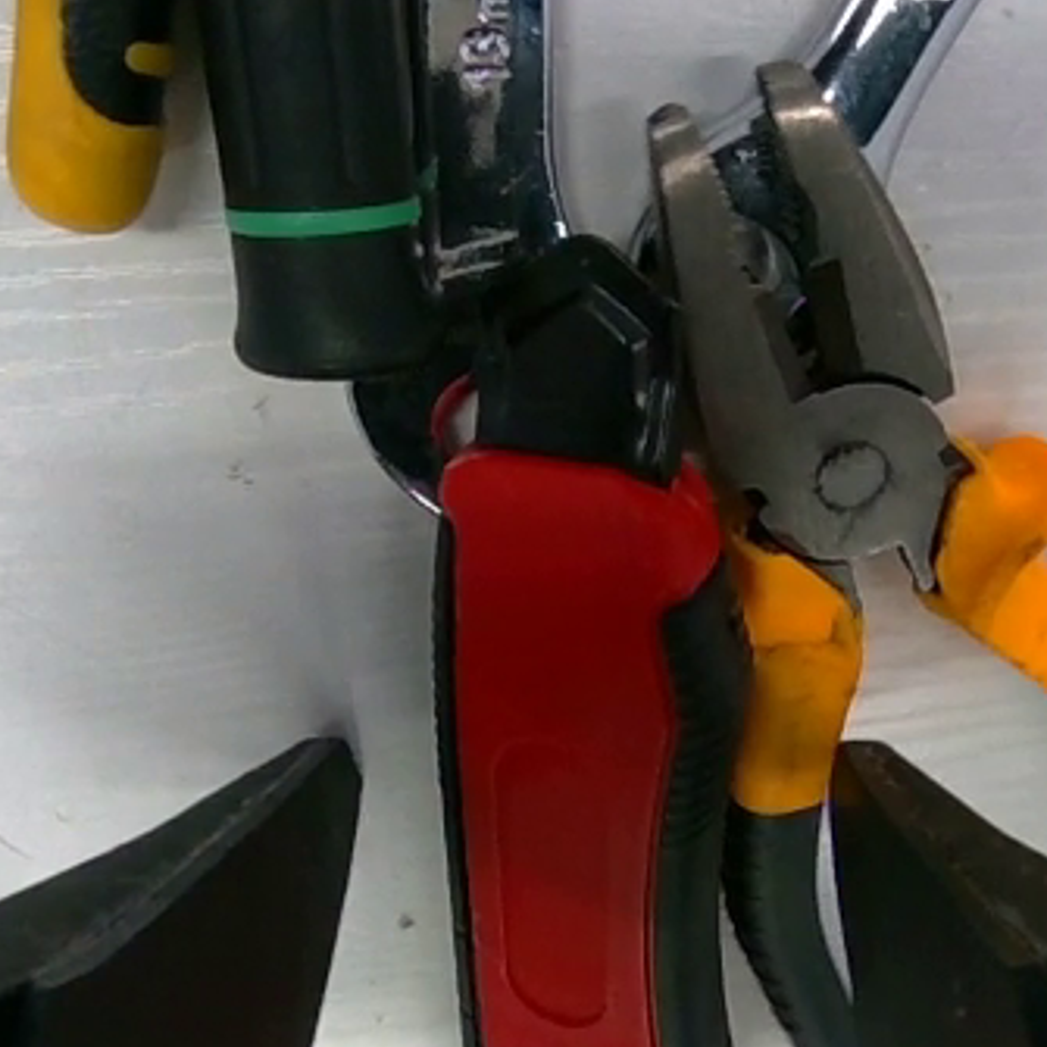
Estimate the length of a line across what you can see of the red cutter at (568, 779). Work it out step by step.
Real size ≈ 3.1 cm
Endpoints: (441, 783), (731, 774)
Size in pixels = √((731 − 441)² + (783 − 774)²) = 290 px
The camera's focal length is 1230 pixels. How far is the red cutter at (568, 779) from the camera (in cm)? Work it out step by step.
Distance from the camera = focal length × real size ÷ size in pixels = 1230 × 3.1 ÷ 290 = 13.1 cm
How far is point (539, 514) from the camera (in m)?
0.111
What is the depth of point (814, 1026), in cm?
17.2
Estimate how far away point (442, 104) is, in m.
0.106
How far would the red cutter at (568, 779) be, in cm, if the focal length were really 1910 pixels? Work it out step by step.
Distance from the camera = focal length × real size ÷ size in pixels = 1910 × 3.1 ÷ 290 = 20.4 cm
